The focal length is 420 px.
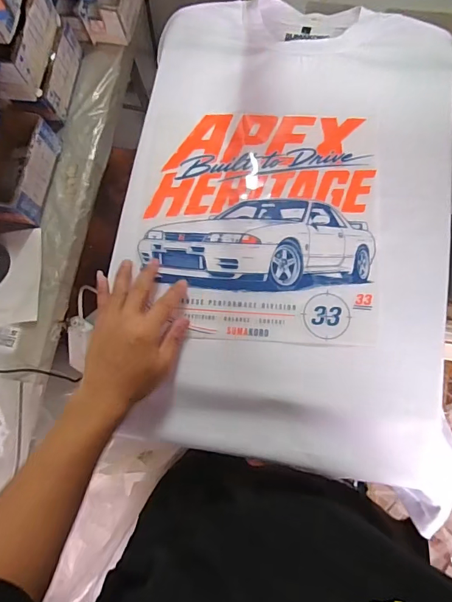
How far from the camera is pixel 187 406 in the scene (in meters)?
0.493

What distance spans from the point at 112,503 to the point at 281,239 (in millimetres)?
560

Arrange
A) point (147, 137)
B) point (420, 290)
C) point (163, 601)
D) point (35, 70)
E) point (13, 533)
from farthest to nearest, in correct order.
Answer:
point (35, 70) → point (147, 137) → point (420, 290) → point (163, 601) → point (13, 533)

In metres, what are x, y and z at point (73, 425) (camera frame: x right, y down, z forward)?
(-0.143, 0.116, 0.408)

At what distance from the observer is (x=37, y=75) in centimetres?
63.4

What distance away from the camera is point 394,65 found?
21.49 inches

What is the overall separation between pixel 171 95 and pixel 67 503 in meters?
0.498

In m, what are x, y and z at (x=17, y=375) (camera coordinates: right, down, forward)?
(-0.304, 0.108, 0.632)

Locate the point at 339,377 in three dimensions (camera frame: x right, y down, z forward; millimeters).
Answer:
(128, 86, 477)

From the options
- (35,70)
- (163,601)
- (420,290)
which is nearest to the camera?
(163,601)

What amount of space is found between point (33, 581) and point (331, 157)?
0.540m

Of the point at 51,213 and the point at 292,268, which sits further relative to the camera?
the point at 51,213

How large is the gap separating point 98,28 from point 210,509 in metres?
0.762

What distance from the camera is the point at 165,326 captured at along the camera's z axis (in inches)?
18.83

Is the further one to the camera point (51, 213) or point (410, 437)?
point (51, 213)

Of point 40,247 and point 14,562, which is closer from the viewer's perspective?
point 14,562

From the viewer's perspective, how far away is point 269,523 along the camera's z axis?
1.287ft

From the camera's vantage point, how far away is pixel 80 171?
2.322 feet

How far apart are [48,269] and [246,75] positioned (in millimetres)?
412

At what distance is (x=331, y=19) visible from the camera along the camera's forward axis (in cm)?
59.0

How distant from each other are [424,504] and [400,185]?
0.383 meters

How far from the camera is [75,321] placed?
72.3cm

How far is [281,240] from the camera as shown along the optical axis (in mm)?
517
